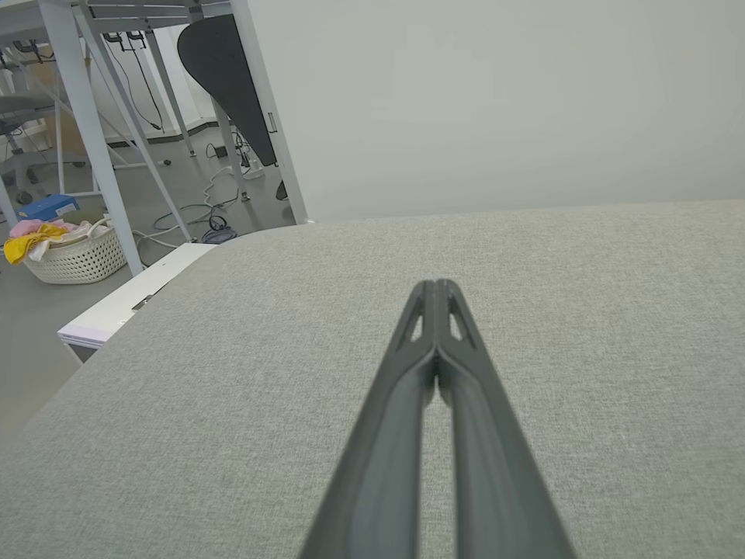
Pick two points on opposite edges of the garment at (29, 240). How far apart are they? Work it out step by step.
True span ≈ 16.4 cm
Opposite edges: (5, 255), (55, 225)
Span in the image = √((55 − 5)² + (255 − 225)²) = 58 px
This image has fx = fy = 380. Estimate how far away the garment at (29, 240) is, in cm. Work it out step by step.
Depth = focal length × true span ÷ span in the image = 380 × 16.4 ÷ 58 = 107.4 cm
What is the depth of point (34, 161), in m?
2.152
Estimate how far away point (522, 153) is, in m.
0.668
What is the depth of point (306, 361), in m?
0.286
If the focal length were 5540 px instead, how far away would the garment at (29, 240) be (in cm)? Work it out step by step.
Depth = focal length × true span ÷ span in the image = 5540 × 16.4 ÷ 58 = 1566.5 cm
